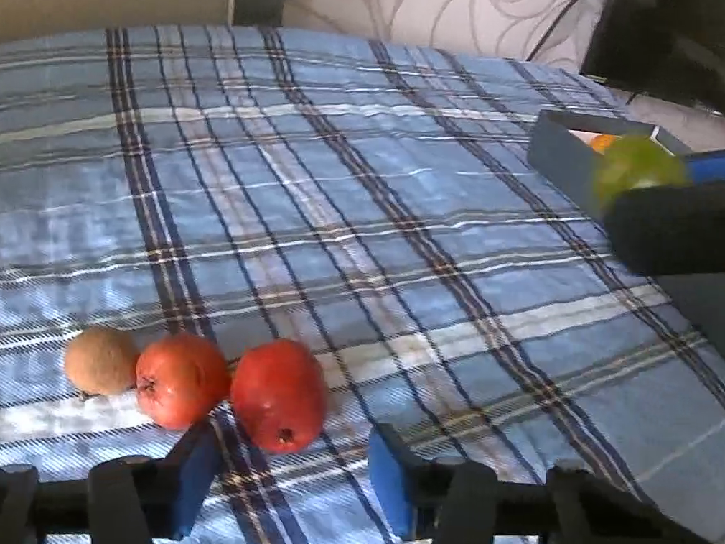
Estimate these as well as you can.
Which object has less sideways clearance from the picture's right border, the green fruit at (635, 162) or the red fruit at (280, 386)? Answer in JSON.
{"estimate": "the green fruit"}
Counting pixel rows from the top of the image, which of the red fruit at (280, 386) or the dark TV has the lower row index? Answer in JSON.
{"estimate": "the dark TV"}
In a list sorted by increasing x-coordinate, would an object exactly at the image centre come before or after the dark TV? Answer in JSON.
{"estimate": "before"}
If the robot collected items in top-down order as shown in the photo, which of the green fruit at (635, 162) or the dark TV would be collected earlier? Answer in JSON.
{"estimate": "the dark TV"}
If the photo were rotated 90 degrees clockwise, which would be further right: the red fruit at (280, 386) or the green fruit at (635, 162)? Answer in JSON.
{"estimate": "the green fruit"}
To push the dark TV away from the red fruit at (280, 386), which side of the dark TV does my hand go on, left or right, from the camera's view? Answer in JSON.
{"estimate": "left"}
